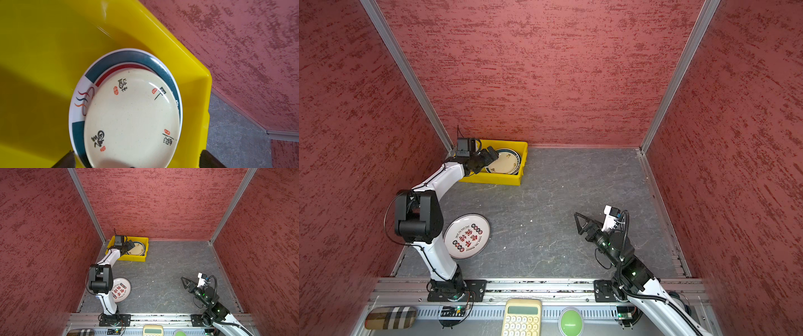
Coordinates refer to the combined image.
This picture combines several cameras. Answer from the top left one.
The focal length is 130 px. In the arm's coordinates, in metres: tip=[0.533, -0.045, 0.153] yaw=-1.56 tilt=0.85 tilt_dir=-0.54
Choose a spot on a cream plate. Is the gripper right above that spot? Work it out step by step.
Cream plate: at (132, 128)
Where the gripper would land: (103, 142)
Gap right in the picture ≈ 0.040 m
Gap up in the picture ≈ 0.015 m
Picture right, in the arm's axes = (cos(yaw), sin(yaw)) = (cos(-1.56), sin(-1.56)) = (0.011, -1.000)
Picture up, in the arm's axes = (-sin(yaw), cos(yaw)) = (1.000, 0.011)
Move = gap right × picture right + gap up × picture up = 0.040 × (0.011, -1.000) + 0.015 × (1.000, 0.011) = (0.015, -0.040) m
Target = tip + move = (0.533, -0.045) + (0.015, -0.040) = (0.548, -0.085) m
Length of the move = √(0.015² + (-0.040)²) = 0.043 m
Lined up (within 0.02 m)? 0.043 ≥ 0.02, so no
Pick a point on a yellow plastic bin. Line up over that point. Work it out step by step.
Yellow plastic bin: at (36, 52)
Where the gripper would land: (103, 142)
Gap right in the picture ≈ -0.092 m
Gap up in the picture ≈ 0.118 m
Picture right, in the arm's axes = (cos(yaw), sin(yaw)) = (cos(-1.56), sin(-1.56)) = (0.011, -1.000)
Picture up, in the arm's axes = (-sin(yaw), cos(yaw)) = (1.000, 0.011)
Move = gap right × picture right + gap up × picture up = -0.092 × (0.011, -1.000) + 0.118 × (1.000, 0.011) = (0.117, 0.093) m
Target = tip + move = (0.533, -0.045) + (0.117, 0.093) = (0.650, 0.048) m
Length of the move = √(0.117² + 0.093²) = 0.149 m
Lined up already (within 0.02 m)? 0.149 ≥ 0.02, so no
